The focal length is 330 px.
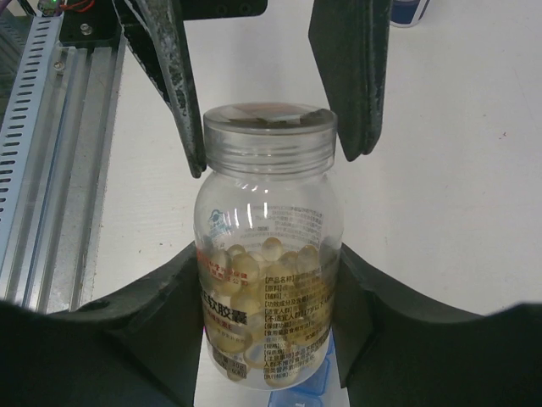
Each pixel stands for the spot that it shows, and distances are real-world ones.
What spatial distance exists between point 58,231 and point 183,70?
29.5 centimetres

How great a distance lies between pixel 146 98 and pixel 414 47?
312 millimetres

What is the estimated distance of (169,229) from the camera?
30.9cm

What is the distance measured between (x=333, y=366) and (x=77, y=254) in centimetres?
25.0

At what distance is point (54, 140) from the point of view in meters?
0.350

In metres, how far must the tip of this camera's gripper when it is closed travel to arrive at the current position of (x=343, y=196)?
0.183

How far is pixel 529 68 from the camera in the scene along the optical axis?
0.367m

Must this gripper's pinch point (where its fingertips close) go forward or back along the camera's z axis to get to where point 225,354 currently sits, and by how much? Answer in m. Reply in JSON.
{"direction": "back", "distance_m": 0.038}

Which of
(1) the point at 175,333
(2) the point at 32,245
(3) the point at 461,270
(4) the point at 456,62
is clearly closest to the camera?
(1) the point at 175,333

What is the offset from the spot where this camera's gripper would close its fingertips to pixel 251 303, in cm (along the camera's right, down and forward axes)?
(-0.5, 1.3, -4.7)

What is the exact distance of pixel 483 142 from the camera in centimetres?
33.4

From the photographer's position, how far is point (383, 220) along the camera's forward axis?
0.308 m

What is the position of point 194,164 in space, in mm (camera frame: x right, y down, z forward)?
(-23, -13, 99)

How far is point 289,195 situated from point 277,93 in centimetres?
29.0

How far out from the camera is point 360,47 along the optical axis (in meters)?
0.096

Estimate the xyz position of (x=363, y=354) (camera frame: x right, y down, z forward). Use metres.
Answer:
(0.025, 0.040, 0.088)

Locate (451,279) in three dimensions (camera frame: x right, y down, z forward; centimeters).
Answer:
(15.8, 6.4, 28.7)

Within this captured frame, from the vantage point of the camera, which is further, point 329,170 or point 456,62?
point 456,62

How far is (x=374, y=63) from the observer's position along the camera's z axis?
0.097 m

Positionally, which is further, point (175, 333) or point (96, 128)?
point (96, 128)

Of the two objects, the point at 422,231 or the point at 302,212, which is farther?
the point at 422,231

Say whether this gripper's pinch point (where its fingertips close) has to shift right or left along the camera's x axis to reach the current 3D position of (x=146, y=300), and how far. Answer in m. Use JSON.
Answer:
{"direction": "left", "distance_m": 0.029}

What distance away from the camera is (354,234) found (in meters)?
0.303

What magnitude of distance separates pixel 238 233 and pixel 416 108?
321 mm

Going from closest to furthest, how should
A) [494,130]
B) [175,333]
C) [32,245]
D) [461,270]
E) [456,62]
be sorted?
[175,333], [461,270], [32,245], [494,130], [456,62]

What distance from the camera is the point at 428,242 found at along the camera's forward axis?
11.78 inches

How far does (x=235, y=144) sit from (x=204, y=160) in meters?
0.014
